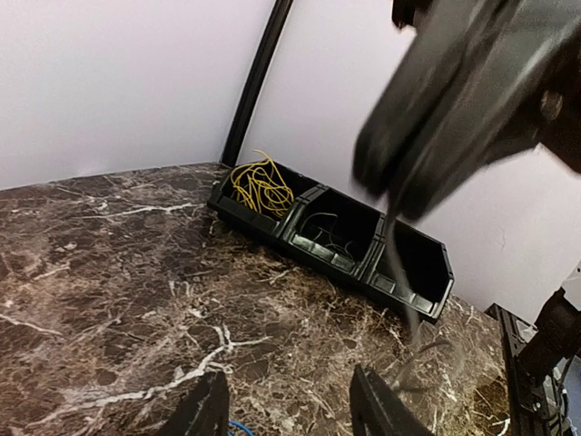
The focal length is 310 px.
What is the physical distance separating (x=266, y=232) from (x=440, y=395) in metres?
0.303

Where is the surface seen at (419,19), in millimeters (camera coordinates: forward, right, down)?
(100, 55, -81)

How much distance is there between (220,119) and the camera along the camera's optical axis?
712 mm

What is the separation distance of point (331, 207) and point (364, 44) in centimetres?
36.8

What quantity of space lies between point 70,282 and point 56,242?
0.229ft

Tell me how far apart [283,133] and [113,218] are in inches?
18.43

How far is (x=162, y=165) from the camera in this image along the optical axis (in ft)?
2.065

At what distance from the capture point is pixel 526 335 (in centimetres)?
44.0

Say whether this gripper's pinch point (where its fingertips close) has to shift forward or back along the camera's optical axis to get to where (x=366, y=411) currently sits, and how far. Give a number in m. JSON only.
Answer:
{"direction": "back", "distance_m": 0.024}

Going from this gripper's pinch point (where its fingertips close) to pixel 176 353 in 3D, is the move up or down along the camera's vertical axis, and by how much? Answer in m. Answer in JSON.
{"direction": "down", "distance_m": 0.060}

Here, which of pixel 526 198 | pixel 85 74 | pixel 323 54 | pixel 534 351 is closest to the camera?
pixel 534 351

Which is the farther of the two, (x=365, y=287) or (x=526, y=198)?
(x=526, y=198)

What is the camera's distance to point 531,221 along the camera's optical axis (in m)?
0.483

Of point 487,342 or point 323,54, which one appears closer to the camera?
point 487,342

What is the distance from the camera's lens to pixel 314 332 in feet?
1.054

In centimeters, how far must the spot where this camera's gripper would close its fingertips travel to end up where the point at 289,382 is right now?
18.2

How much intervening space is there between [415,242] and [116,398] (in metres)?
0.487

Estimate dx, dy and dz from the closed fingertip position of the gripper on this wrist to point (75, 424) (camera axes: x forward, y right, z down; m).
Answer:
(0.052, -0.141, 0.083)

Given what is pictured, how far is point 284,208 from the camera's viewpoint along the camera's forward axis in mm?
508

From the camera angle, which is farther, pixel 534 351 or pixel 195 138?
pixel 195 138

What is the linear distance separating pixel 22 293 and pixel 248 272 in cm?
25.9

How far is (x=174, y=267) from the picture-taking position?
33.6cm

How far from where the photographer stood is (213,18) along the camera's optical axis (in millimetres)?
531

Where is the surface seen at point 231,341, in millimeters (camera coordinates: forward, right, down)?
(273, -47, 113)

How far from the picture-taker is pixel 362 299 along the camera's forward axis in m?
0.411

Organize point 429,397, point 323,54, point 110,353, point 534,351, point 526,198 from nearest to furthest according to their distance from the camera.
point 110,353
point 429,397
point 534,351
point 526,198
point 323,54

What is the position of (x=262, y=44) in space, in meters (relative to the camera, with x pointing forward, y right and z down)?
(0.678, -0.049, -0.424)
